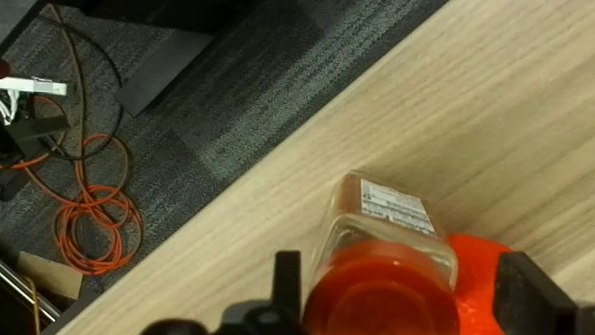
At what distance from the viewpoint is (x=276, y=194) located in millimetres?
257

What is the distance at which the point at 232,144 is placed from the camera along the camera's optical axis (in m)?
1.344

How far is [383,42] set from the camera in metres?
1.243

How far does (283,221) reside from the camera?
26.0 centimetres

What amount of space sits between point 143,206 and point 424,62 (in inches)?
49.46

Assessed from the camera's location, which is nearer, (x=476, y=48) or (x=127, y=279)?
(x=476, y=48)

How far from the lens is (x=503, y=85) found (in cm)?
23.8

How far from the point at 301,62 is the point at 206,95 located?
23.5cm

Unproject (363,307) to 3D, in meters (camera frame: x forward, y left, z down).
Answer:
(0.151, -0.018, 0.038)

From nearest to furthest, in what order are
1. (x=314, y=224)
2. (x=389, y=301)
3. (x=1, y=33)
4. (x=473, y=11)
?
(x=389, y=301) < (x=473, y=11) < (x=314, y=224) < (x=1, y=33)

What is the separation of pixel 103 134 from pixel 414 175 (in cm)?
124.5

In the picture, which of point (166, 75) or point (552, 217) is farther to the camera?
point (166, 75)

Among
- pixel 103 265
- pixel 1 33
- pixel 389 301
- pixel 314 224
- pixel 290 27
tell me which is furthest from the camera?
pixel 103 265

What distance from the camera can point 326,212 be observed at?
0.774ft

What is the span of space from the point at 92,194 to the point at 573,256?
1.325 m

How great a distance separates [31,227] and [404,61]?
1.422 meters

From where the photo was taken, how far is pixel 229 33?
50.54 inches

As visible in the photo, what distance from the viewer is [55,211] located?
1.428 meters

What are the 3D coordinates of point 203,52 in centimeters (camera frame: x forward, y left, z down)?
(129.9, 21.4, -26.2)

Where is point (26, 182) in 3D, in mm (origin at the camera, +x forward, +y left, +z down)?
(1419, 687, 40)

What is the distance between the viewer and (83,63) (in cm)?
134.7

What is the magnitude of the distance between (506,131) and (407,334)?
0.124 metres

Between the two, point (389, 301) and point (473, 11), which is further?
point (473, 11)
